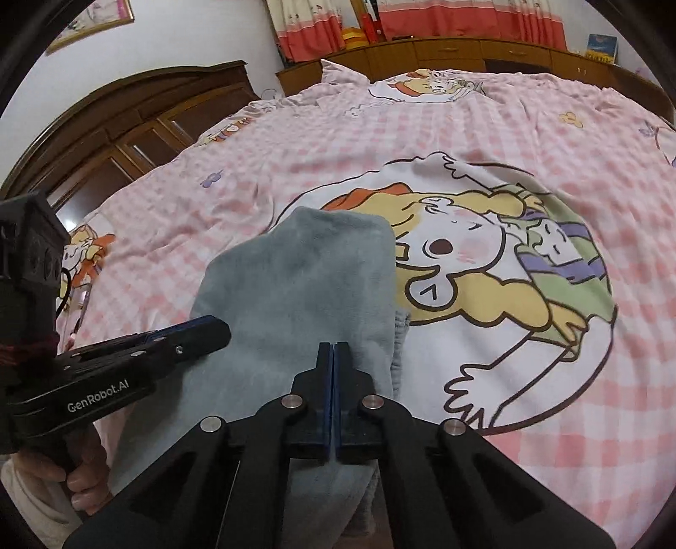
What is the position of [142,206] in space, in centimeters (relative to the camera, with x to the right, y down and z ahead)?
(-47.4, -18.5, 47.6)

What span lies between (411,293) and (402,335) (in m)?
0.030

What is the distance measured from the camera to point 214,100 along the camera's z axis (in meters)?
1.062

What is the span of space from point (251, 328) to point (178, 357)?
0.162 feet

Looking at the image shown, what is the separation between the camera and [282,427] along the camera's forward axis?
0.066 m

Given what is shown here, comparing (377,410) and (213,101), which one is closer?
(377,410)

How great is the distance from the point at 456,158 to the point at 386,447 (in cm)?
27.7

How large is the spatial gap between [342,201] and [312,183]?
0.288 ft

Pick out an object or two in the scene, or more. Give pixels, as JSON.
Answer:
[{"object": "dark wooden headboard", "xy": [126, 118]}, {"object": "pink checked bed cover", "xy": [591, 393]}]

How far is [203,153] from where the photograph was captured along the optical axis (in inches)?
22.23

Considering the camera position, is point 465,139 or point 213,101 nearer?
point 465,139

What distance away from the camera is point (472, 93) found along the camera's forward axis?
36.9cm

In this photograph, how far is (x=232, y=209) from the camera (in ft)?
1.139

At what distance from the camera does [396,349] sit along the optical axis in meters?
0.124

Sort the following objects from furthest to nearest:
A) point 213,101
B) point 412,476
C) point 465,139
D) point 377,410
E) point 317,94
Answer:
point 213,101 → point 317,94 → point 465,139 → point 377,410 → point 412,476

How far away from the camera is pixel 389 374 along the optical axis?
0.107m

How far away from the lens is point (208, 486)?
44mm

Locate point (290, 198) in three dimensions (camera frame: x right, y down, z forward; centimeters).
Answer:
(-6.0, -10.6, 30.9)
